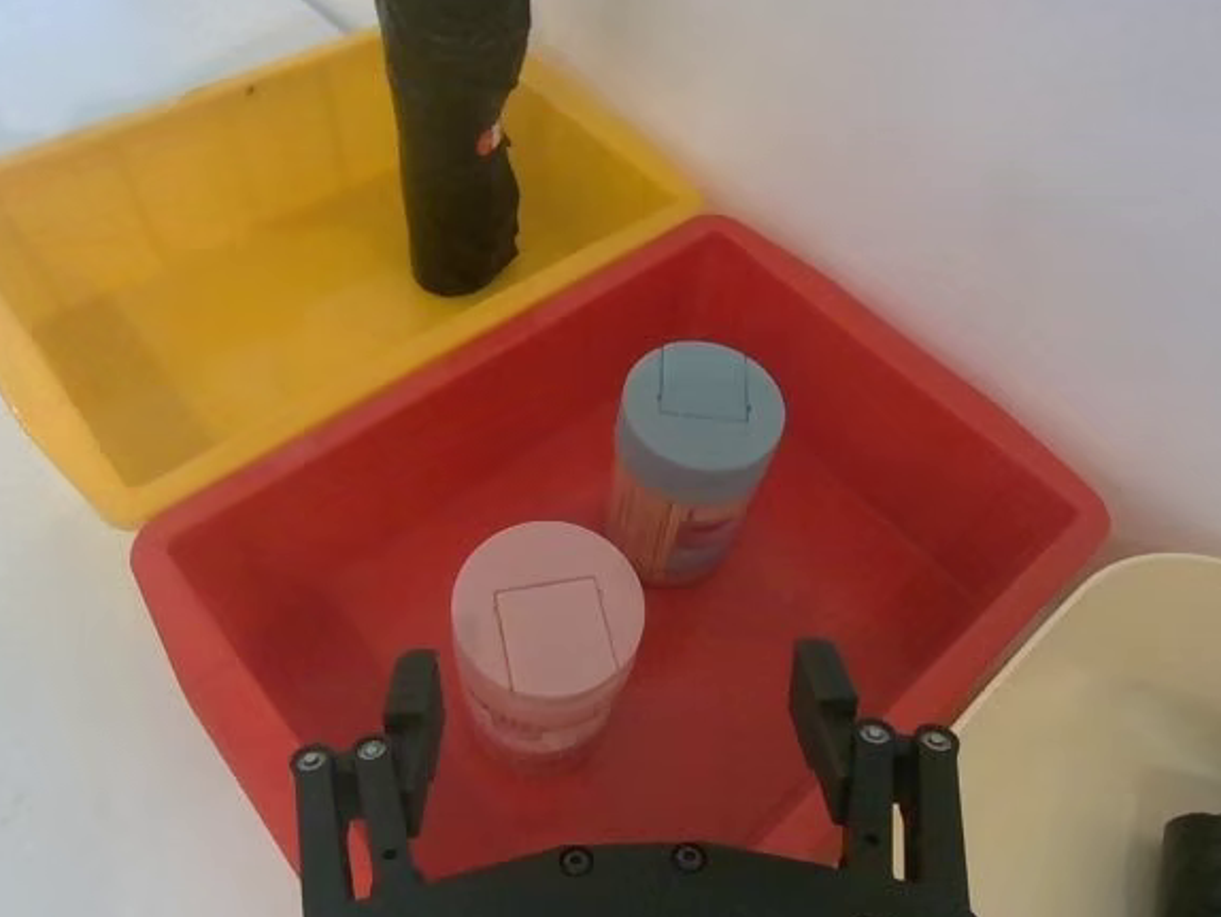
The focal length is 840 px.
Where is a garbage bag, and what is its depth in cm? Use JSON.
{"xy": [456, 30], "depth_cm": 27.6}
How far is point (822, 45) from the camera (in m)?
0.28
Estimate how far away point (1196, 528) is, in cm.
27.3
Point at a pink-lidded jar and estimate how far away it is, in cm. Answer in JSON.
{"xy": [545, 613], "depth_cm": 21.5}
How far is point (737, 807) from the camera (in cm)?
27.2
